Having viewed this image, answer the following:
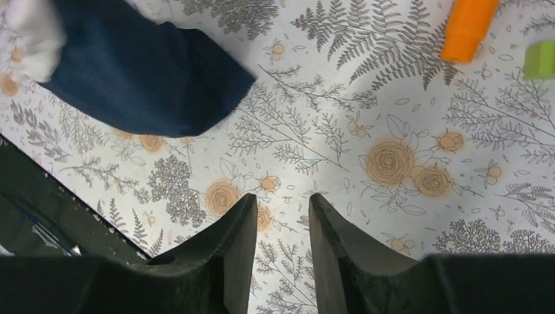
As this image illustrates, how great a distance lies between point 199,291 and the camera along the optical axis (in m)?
0.055

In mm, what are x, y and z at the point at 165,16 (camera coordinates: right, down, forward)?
(-120, -151, 348)

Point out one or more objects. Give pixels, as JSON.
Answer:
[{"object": "navy underwear", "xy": [140, 71]}]

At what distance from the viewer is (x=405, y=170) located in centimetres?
29.4

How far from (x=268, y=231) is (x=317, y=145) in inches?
3.99

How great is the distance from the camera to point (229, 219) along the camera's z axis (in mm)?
108

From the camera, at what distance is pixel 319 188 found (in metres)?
0.315

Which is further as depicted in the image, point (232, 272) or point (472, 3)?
point (472, 3)

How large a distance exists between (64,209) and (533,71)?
1.659ft

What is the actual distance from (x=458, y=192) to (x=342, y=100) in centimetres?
13.3

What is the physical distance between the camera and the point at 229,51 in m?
0.332

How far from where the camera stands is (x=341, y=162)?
12.14 inches

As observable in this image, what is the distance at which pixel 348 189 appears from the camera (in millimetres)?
308

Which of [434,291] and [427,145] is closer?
[434,291]

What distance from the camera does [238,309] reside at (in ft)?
0.309

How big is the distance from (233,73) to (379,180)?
178 millimetres

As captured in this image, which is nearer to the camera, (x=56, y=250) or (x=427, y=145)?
(x=427, y=145)

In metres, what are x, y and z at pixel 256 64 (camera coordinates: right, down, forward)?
(-0.021, -0.093, 0.325)
